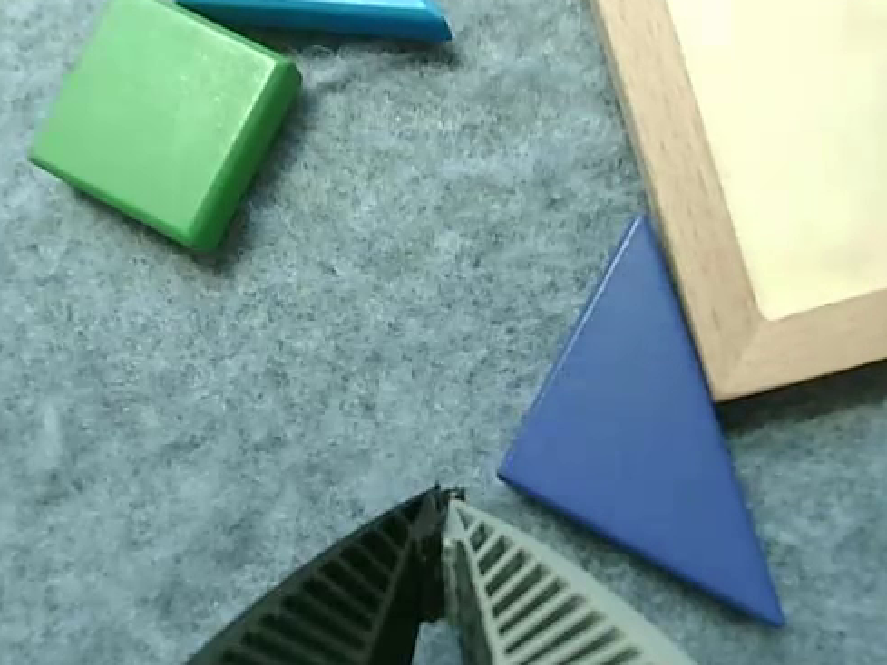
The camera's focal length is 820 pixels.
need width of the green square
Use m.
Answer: 0.035 meters
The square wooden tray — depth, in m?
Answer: 0.131 meters
